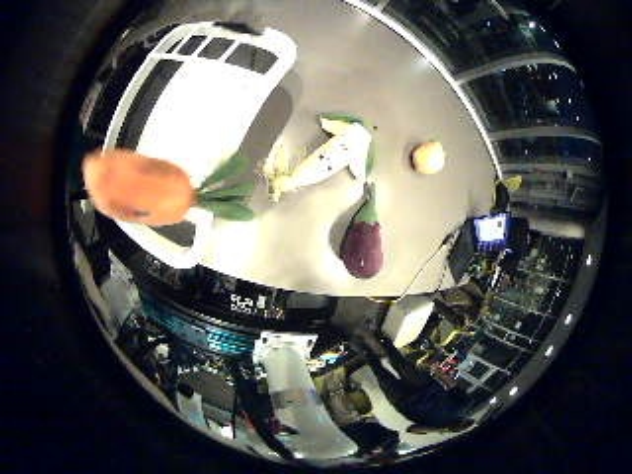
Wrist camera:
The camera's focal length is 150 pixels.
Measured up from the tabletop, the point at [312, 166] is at 5 centimetres.
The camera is 31 centimetres above the tabletop.
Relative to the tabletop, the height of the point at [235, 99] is 7 centimetres.
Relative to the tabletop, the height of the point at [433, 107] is 0 centimetres.
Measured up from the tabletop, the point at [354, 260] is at 7 centimetres.
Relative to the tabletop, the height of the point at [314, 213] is 0 centimetres.
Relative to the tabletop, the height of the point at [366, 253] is 8 centimetres.
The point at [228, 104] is 7 centimetres above the tabletop.
